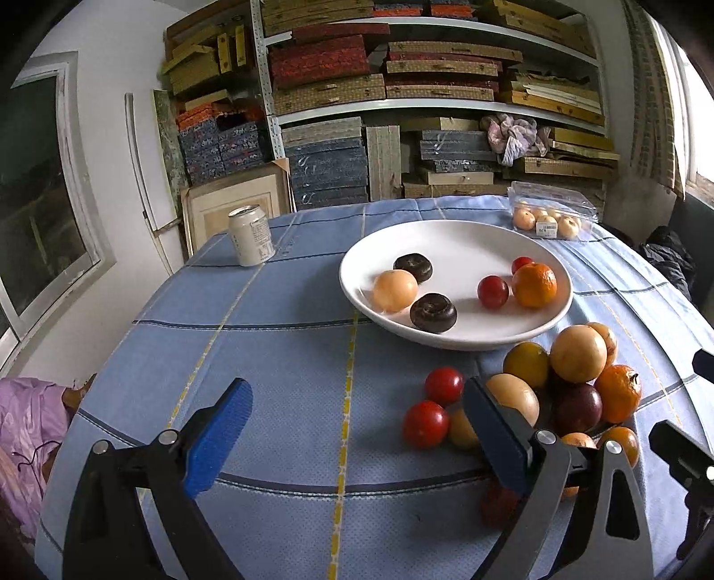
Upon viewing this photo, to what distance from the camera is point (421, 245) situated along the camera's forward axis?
367 mm

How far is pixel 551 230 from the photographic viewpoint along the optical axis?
37.5 centimetres

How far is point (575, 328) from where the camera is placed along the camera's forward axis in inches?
5.74

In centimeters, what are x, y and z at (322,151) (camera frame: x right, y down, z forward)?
(-17.5, -74.2, 118.4)

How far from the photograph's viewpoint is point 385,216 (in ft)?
1.70

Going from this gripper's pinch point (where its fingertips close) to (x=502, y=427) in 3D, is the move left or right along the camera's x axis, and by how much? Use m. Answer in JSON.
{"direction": "right", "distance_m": 0.048}

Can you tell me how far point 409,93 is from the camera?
968 millimetres

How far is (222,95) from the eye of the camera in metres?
1.07

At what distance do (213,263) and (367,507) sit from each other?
0.45 m

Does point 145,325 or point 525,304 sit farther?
point 145,325

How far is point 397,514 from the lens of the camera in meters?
0.12

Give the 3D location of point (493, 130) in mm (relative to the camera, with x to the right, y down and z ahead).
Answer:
(659, -845, 1027)

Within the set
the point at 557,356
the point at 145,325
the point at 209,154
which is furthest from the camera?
the point at 209,154

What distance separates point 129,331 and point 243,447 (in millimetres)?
279

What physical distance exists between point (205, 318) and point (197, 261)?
8.46 inches

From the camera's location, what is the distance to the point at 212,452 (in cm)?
7.1

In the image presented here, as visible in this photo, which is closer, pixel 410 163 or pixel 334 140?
pixel 334 140

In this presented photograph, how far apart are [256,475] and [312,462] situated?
0.04 meters

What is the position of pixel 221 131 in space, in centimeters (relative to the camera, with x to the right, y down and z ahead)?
(-75.9, -95.1, 115.3)

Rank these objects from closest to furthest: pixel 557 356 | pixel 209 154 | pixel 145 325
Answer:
pixel 557 356 < pixel 145 325 < pixel 209 154

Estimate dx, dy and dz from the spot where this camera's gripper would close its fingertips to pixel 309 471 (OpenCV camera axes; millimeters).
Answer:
(-32, 75, 23)

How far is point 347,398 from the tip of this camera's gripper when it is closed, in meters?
0.08

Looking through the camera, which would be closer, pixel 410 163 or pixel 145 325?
pixel 145 325

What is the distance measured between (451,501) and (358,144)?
1.36 metres

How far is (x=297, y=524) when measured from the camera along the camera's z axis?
0.12 m

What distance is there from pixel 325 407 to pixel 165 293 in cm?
34.8

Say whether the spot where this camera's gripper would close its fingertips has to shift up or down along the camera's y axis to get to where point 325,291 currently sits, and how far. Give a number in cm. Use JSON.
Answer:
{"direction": "up", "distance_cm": 4.9}
